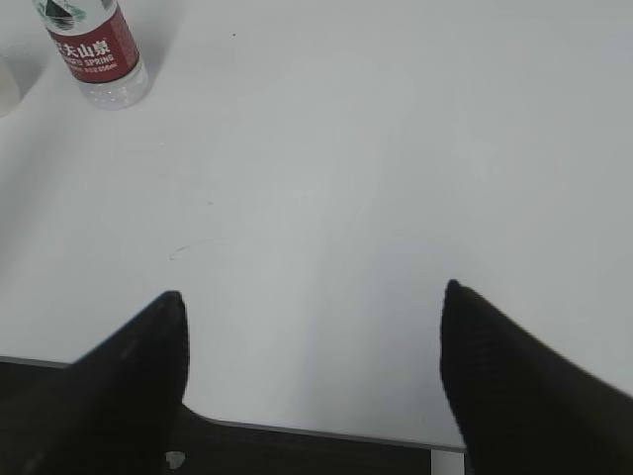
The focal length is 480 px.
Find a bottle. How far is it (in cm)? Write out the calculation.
Pixel: (93, 54)
Endpoints: (65, 62), (129, 28)
Span in pixels = sqrt((129 - 65)**2 + (62 - 28)**2) = 72 px
Actual span ~ 6.1 cm
Distance = focal length * actual span / span in pixels = 480 * 6.1 / 72 = 40.7 cm
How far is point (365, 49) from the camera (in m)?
0.497
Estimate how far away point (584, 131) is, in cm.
42.5
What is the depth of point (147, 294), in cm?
35.0
